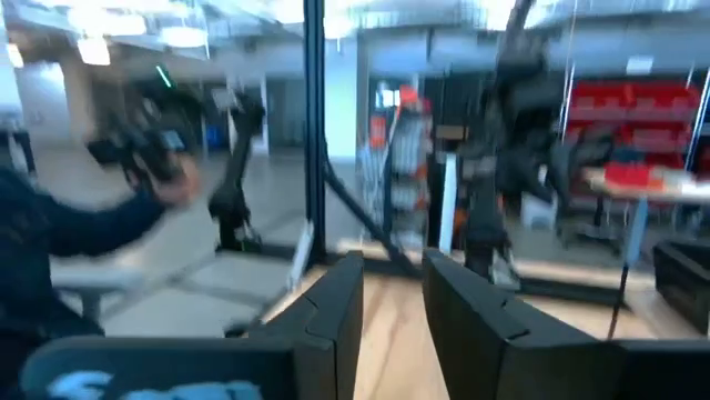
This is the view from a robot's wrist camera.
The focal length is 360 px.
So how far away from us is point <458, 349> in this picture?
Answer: The camera is separated from point <458, 349> by 0.08 meters.
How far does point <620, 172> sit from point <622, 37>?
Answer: Going straight from point <622, 37> to point <620, 172> covers 2.11 meters.
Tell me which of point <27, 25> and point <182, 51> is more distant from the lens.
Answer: Ranking point <27, 25> and point <182, 51> by depth, the farther comes out as point <182, 51>.
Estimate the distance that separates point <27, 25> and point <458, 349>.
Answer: Point <27, 25> and point <458, 349> sit about 4.60 meters from each other.
